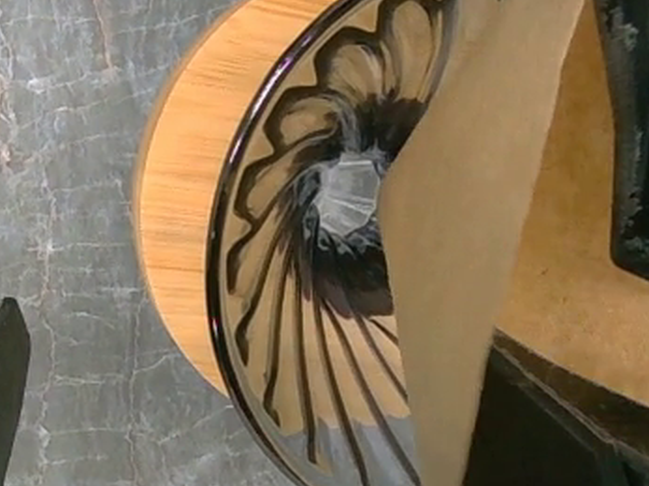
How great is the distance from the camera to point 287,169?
0.473 feet

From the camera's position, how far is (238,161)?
12.9 centimetres

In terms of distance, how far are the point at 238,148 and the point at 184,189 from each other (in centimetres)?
5.8

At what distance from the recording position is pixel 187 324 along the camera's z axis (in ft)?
0.626

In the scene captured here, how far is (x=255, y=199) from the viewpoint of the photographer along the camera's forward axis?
0.137 m

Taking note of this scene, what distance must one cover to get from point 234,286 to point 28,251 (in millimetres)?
150

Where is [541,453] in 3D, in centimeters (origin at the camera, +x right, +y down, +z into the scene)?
(2.4, 2.4, 9.6)

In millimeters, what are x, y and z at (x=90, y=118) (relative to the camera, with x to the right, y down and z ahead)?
(-78, -41, 262)

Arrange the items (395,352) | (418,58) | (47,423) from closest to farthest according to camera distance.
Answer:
(418,58) < (395,352) < (47,423)

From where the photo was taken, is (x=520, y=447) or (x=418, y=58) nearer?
(x=520, y=447)

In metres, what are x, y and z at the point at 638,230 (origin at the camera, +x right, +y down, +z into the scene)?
(0.044, -0.002, 0.121)

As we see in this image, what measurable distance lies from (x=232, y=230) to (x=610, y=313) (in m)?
0.064

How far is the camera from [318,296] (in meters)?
0.199

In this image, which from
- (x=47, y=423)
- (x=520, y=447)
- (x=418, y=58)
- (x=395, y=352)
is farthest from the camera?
(x=47, y=423)

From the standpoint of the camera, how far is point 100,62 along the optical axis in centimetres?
25.9

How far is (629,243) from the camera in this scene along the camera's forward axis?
0.125 meters

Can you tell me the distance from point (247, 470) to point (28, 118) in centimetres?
15.9

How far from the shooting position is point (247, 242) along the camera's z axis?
140 millimetres

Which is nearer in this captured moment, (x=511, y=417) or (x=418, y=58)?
(x=511, y=417)

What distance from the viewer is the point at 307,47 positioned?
0.419ft

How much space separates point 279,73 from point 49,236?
16.4 centimetres

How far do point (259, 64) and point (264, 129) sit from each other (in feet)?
0.186

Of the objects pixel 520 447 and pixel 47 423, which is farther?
pixel 47 423
